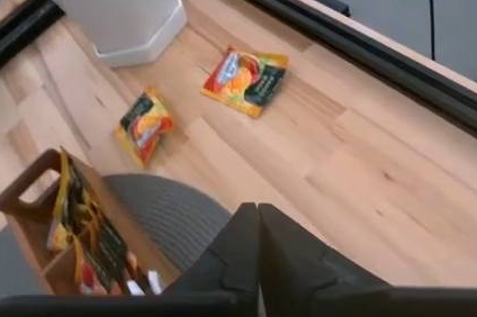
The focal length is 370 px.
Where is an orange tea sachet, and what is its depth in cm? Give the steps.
Pixel: (248, 74)
Edge pixels: (231, 106), (257, 52)
Apparent size = √((257 − 231)² + (106 − 52)²) = 60 px
Actual size ≈ 6.0 cm
Depth = focal length × actual size / apparent size = 370 × 6.0 / 60 = 37.0 cm
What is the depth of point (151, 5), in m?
0.386
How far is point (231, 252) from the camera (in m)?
0.072
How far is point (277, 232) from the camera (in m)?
0.085
